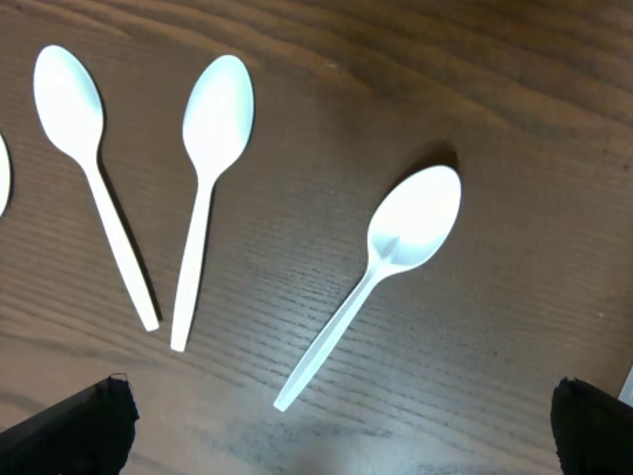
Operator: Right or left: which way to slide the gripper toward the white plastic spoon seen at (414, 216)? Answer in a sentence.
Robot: The white plastic spoon seen at (414, 216) lies to the gripper's right.
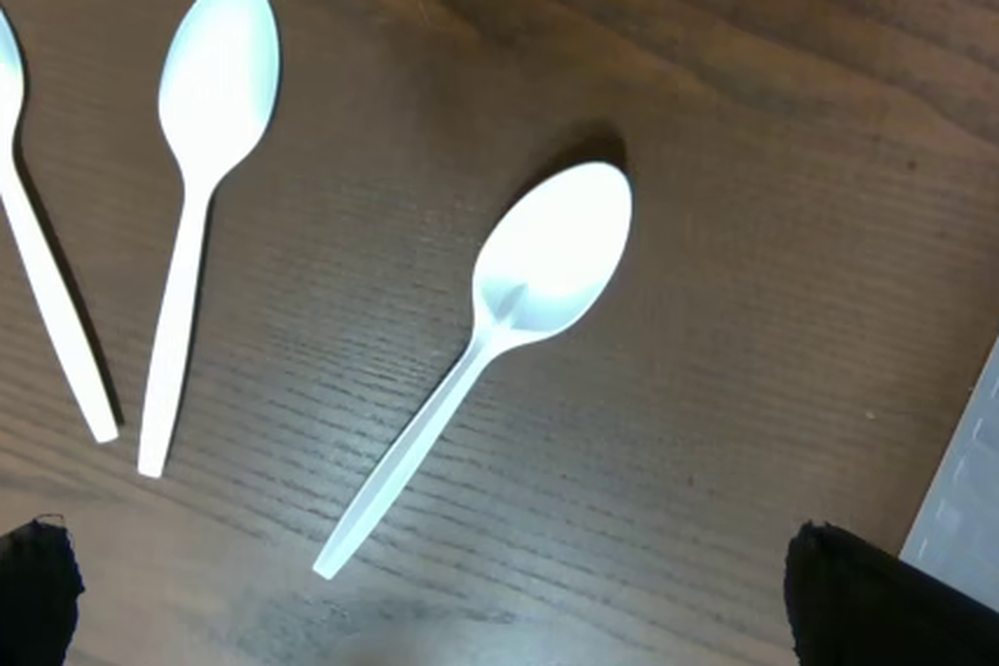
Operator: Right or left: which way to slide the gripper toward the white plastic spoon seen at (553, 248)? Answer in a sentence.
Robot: The white plastic spoon seen at (553, 248) lies to the gripper's right.
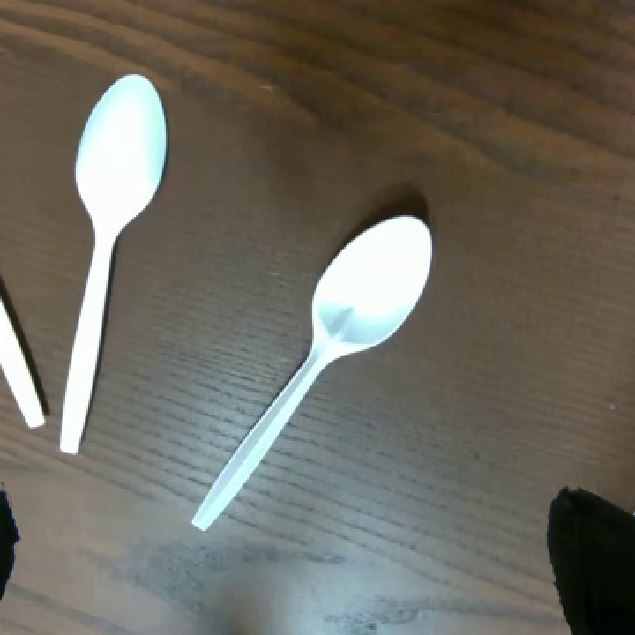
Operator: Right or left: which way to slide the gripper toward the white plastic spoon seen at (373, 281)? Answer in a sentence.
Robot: The white plastic spoon seen at (373, 281) lies to the gripper's right.
